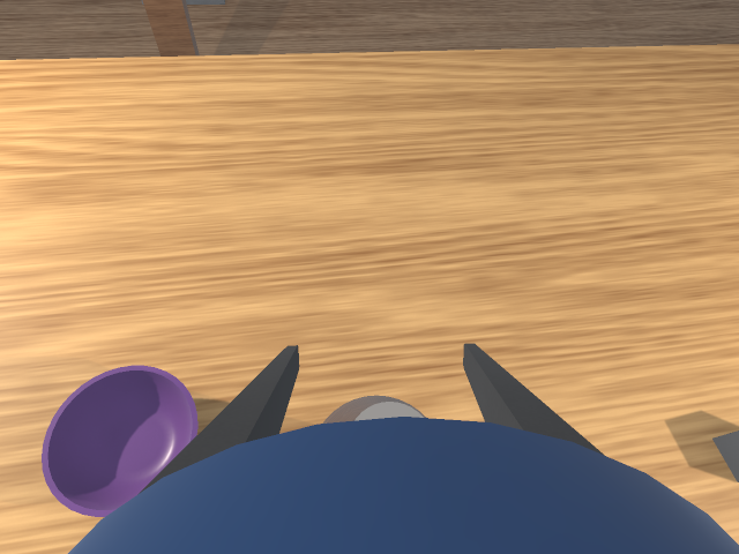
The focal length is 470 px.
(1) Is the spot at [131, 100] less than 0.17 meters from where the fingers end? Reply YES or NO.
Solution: NO
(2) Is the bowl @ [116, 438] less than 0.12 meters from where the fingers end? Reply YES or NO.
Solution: NO
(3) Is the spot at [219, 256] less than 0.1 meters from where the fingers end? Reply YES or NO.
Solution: NO
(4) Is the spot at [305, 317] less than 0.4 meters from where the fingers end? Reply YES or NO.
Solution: YES
